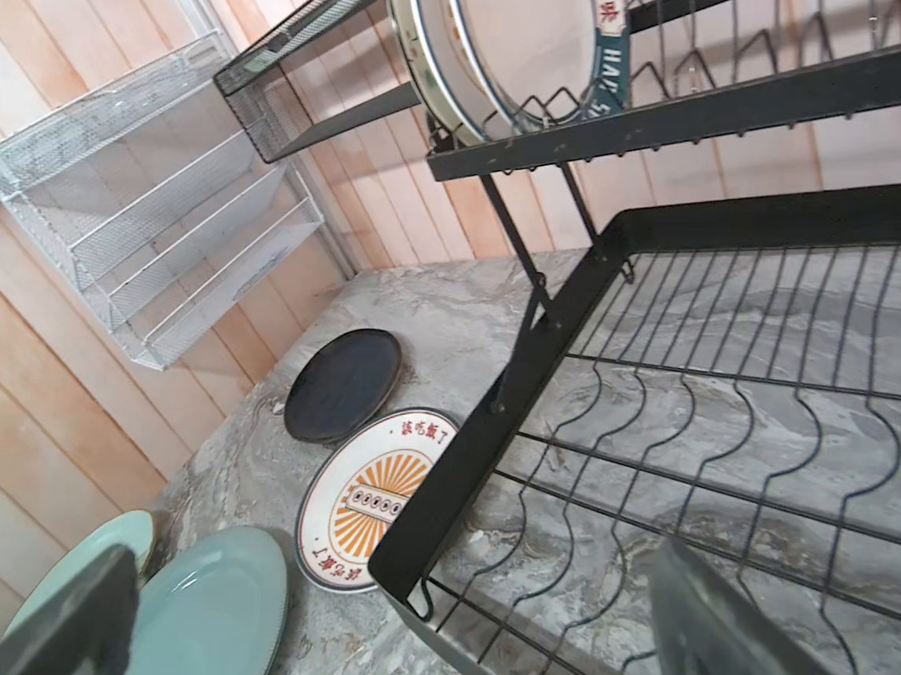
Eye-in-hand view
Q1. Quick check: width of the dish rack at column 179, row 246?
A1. 287 millimetres.

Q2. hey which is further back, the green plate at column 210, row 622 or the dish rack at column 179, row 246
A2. The dish rack.

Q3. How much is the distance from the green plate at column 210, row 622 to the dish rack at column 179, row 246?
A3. 417 millimetres.

